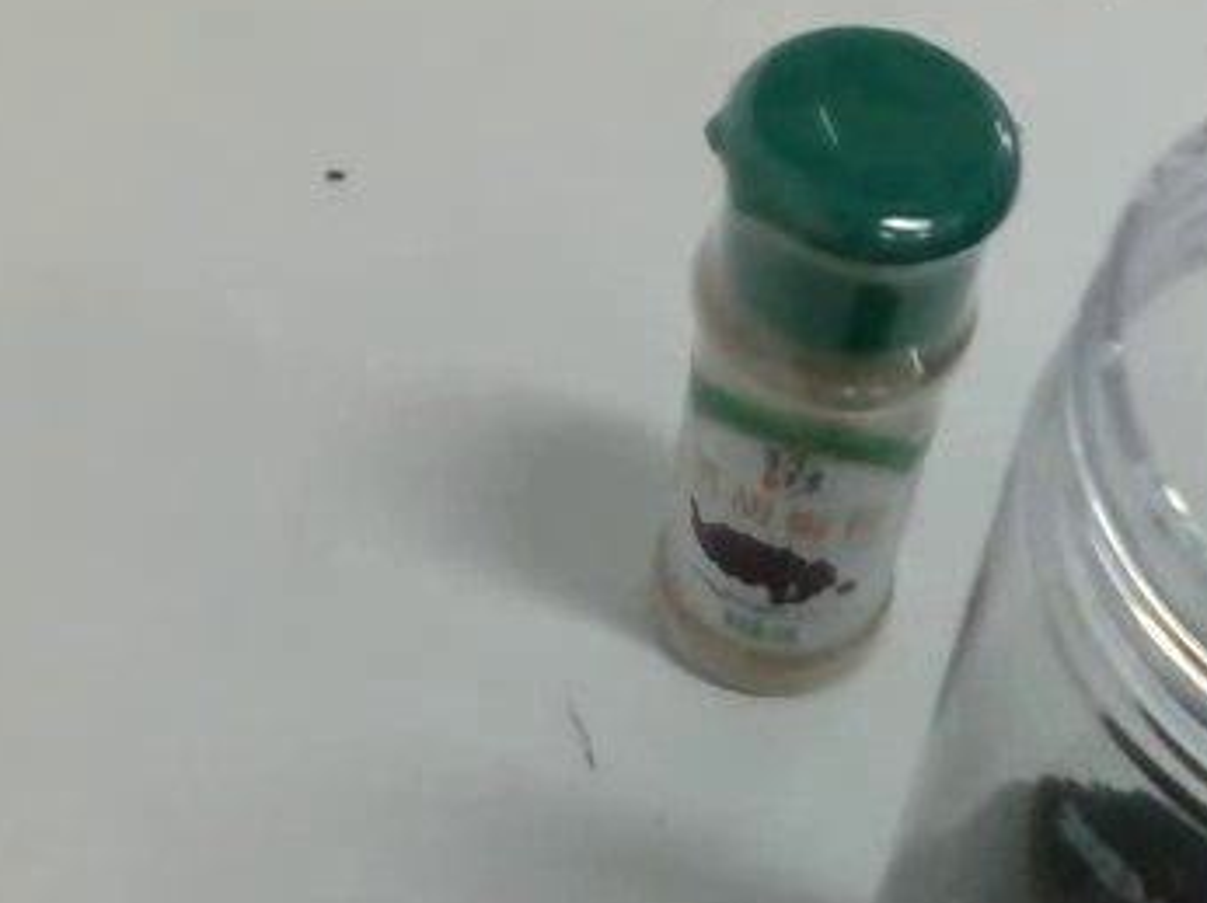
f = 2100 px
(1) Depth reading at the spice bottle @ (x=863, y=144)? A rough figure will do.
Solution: 10 inches
